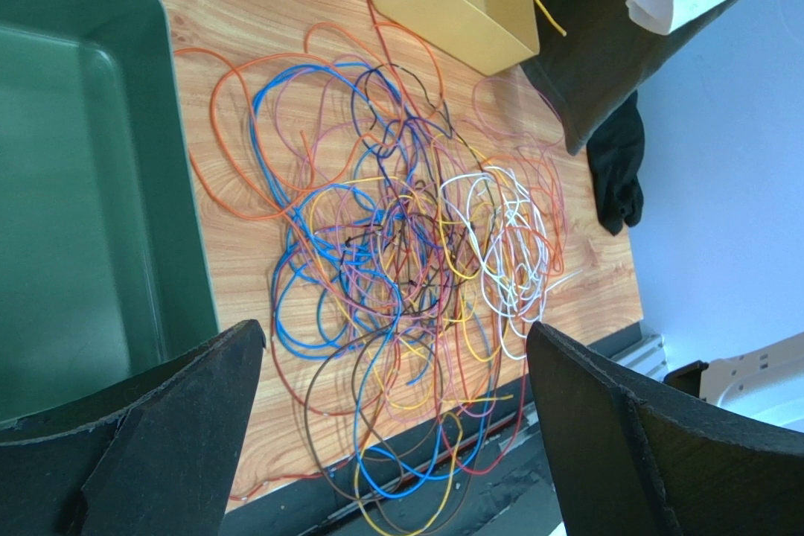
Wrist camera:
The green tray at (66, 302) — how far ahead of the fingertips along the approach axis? 4.7 cm more.
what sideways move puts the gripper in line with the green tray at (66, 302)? From here, 15.1 cm left.
